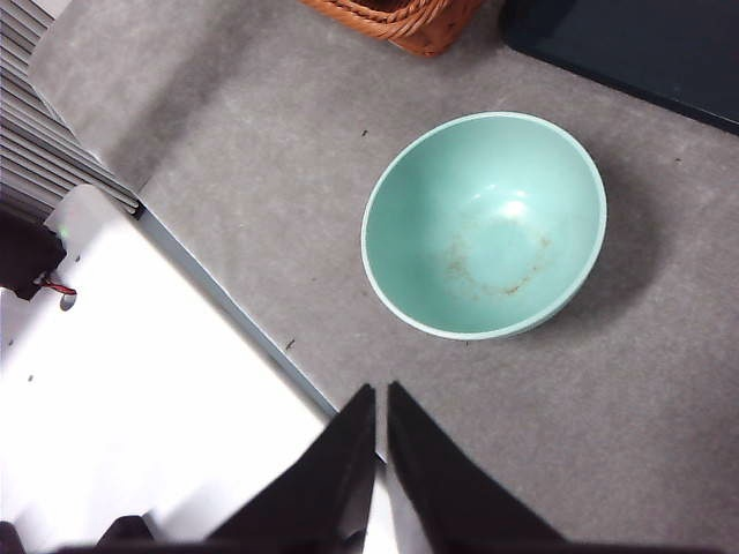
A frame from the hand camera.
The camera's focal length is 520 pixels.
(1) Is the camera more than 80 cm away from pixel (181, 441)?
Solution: No
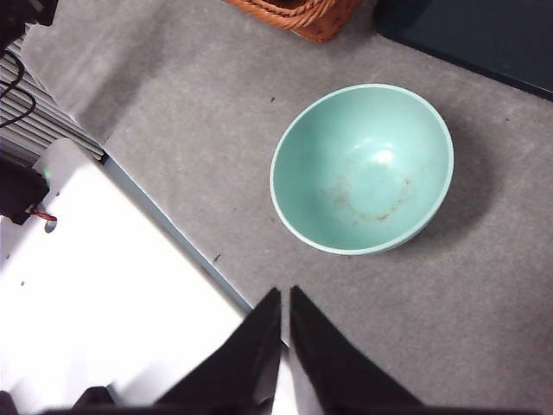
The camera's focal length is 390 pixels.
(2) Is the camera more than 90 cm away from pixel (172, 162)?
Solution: No
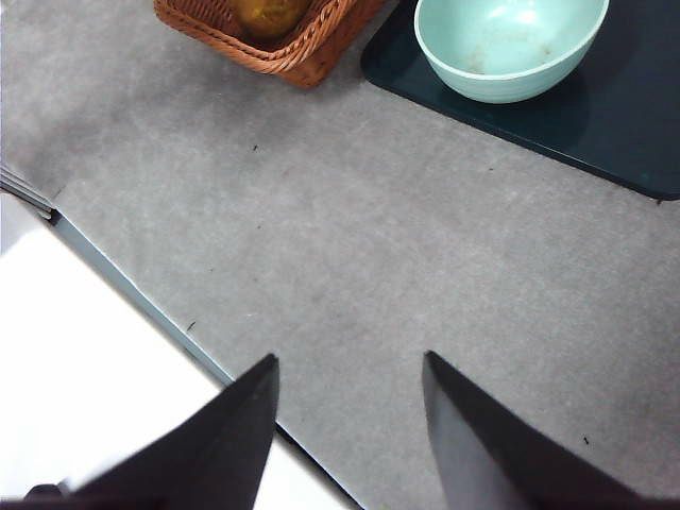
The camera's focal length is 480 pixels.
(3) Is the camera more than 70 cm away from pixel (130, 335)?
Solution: No
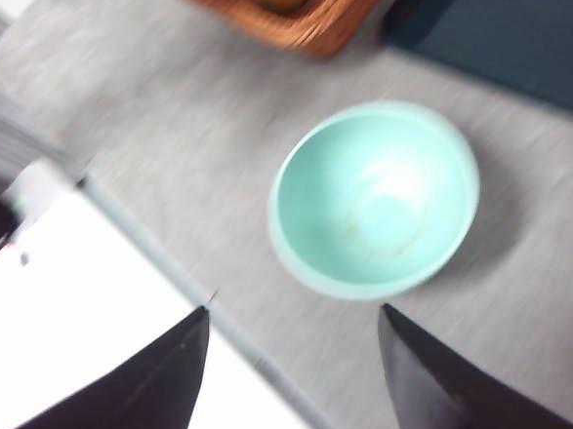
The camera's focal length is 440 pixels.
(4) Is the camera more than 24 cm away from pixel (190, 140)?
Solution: Yes
